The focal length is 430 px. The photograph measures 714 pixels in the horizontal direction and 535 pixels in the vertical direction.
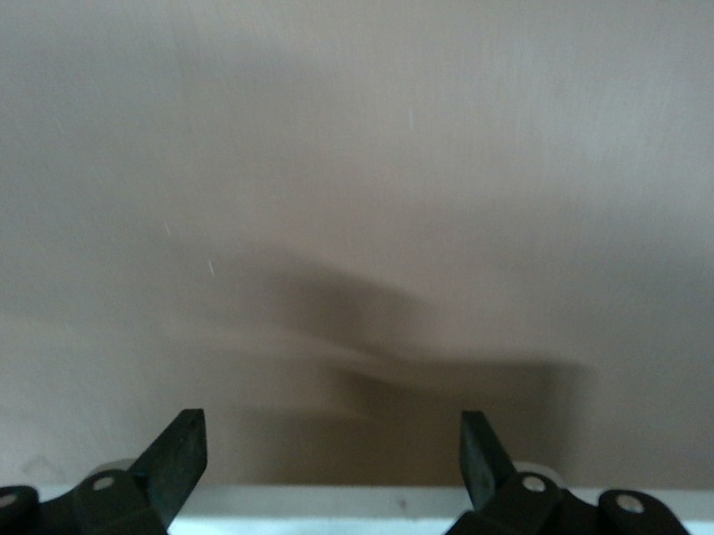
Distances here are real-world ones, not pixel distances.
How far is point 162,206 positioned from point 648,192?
20.3 centimetres

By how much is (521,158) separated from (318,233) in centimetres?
8.9

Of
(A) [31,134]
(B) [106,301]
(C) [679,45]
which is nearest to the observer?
(C) [679,45]

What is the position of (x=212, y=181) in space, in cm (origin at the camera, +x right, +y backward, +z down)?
(-6.2, -18.2, -3.9)

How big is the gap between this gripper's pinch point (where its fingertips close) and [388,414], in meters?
0.061

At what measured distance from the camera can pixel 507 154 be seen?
171 mm

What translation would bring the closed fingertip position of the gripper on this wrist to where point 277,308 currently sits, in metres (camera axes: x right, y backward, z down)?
(-0.028, -0.037, -0.046)

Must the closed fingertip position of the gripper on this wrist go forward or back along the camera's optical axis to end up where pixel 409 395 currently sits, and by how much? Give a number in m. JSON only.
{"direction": "forward", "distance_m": 0.050}

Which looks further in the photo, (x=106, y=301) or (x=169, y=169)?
(x=106, y=301)

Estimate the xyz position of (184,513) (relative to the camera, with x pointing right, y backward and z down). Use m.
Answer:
(-0.062, -0.150, 0.085)

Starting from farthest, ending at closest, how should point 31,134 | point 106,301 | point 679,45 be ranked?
point 106,301 > point 31,134 > point 679,45

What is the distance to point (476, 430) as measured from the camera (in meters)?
0.134

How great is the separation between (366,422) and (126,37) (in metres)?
0.200

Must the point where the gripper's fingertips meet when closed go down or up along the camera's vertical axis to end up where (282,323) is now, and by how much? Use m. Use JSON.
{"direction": "up", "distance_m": 0.038}

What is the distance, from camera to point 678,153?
0.550 feet

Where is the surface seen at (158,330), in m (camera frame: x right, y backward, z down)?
(-0.098, -0.210, 0.028)

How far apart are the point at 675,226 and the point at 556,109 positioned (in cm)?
7.2

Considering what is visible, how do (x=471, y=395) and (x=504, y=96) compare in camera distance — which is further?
(x=471, y=395)

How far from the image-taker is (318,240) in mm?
189

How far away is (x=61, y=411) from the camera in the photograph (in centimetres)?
23.2

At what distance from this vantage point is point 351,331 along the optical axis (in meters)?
0.204

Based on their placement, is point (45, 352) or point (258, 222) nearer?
point (258, 222)

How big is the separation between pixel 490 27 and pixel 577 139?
0.054 metres

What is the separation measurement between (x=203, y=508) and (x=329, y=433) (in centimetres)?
8.4

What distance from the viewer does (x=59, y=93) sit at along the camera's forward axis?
0.173 m

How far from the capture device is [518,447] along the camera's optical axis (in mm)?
222

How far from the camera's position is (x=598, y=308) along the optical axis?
0.192m
